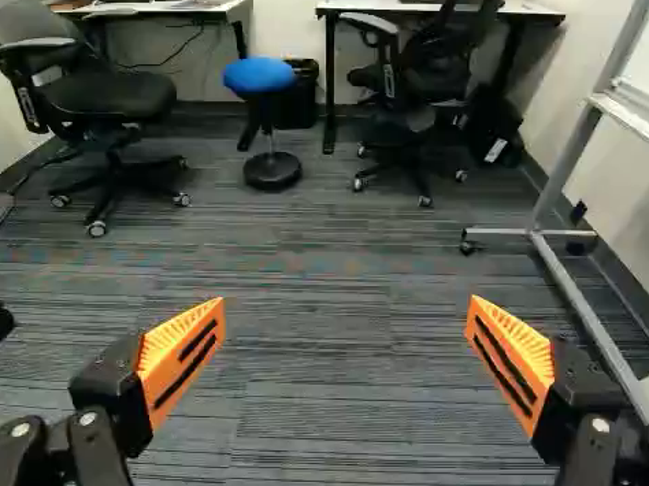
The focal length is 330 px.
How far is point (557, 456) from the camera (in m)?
0.11
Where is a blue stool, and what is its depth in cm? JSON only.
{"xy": [259, 81], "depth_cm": 137.5}
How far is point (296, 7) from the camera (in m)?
2.08
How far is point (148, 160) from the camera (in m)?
1.96
